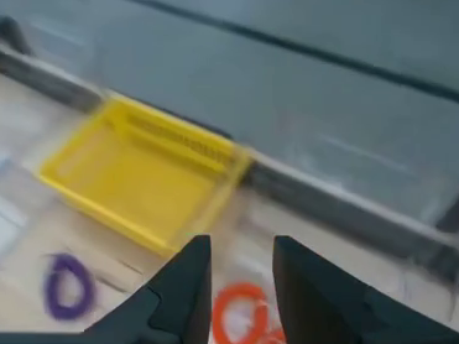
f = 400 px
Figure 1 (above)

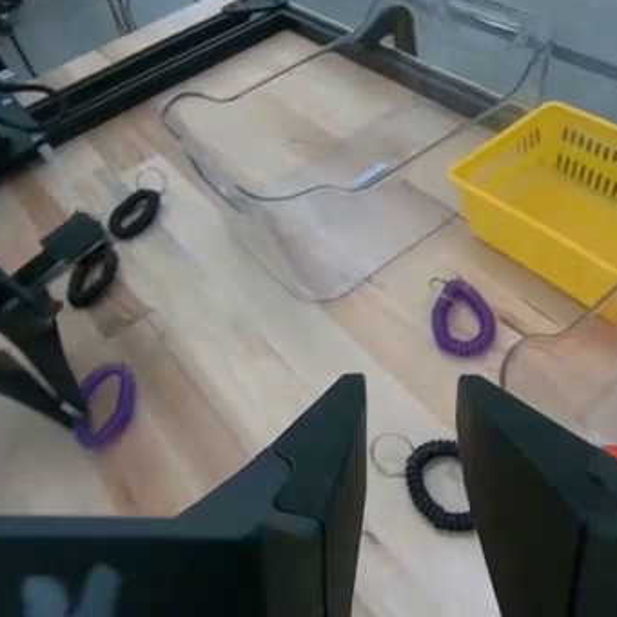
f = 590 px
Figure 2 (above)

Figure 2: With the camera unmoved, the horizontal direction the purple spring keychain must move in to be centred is left.
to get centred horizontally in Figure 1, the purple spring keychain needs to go right.
